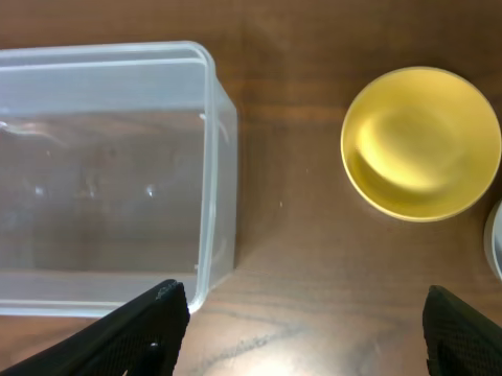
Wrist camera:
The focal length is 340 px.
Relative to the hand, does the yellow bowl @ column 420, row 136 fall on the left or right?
right

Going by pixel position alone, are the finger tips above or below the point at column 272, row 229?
Below

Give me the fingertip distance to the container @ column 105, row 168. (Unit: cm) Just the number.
31.0

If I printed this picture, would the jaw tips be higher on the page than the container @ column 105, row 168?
No

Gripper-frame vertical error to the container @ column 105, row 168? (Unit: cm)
5.1 down

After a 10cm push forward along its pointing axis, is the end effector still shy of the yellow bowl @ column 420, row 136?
Yes

